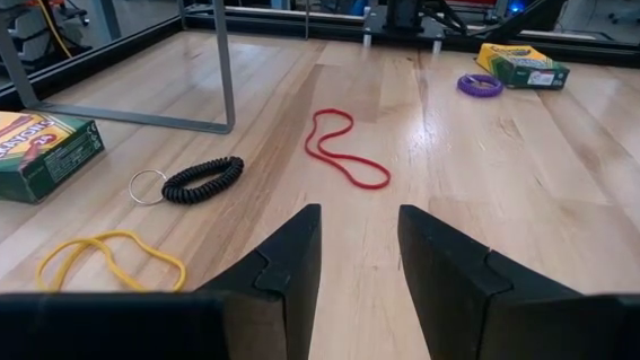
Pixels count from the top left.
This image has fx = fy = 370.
Input: Can you tell me the distance from the gripper's fingers to the box near column 26, row 149?
Output: 25.7 cm
Input: What's the approach distance from the fingertips to the black coil?
Output: 16.2 cm
Input: The black coil — left of the gripper or not? (Y/N)
Output: Y
